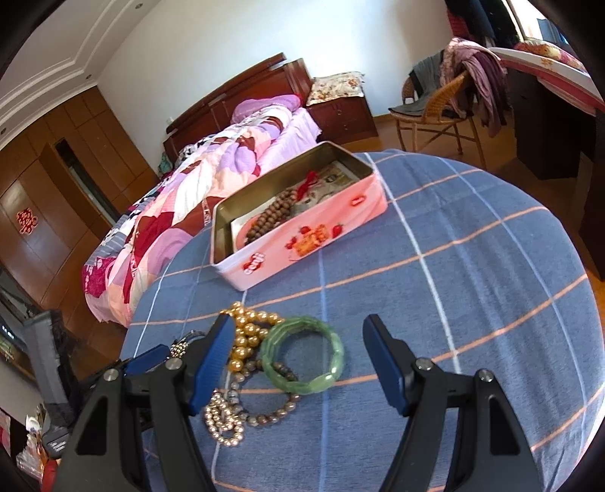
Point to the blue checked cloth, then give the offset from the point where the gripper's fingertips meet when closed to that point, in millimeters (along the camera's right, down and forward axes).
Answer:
[473, 265], offset (142, -31, 16)

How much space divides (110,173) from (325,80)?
9.789 feet

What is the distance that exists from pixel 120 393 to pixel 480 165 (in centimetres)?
162.5

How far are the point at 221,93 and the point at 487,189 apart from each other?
2654 mm

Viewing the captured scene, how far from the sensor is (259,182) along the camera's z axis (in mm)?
336

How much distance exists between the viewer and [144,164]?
9.382ft

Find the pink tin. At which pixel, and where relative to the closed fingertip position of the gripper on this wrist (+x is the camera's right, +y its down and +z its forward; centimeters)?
(303, 242), offset (0.7, -5.2, 10.6)

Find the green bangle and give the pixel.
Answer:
(303, 354)

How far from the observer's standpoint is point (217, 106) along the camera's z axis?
80.11 inches

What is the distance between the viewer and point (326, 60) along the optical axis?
63.13 inches

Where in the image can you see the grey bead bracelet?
(265, 413)

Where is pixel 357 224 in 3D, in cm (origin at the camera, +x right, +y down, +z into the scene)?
(6.6, -3.5, 23.8)

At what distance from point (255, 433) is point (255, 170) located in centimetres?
96.5

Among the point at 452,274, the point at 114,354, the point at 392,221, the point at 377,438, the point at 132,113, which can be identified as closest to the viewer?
the point at 377,438

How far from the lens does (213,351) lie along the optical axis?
0.281 ft

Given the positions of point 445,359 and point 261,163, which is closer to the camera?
point 445,359

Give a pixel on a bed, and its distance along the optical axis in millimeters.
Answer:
[212, 178], 862 millimeters

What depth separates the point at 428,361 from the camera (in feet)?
0.23

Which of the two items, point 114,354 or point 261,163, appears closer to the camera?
point 261,163

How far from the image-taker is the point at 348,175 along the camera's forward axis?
0.30m

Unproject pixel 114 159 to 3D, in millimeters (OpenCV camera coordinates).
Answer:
(-2617, -1426, 2374)

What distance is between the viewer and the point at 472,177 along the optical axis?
194 millimetres
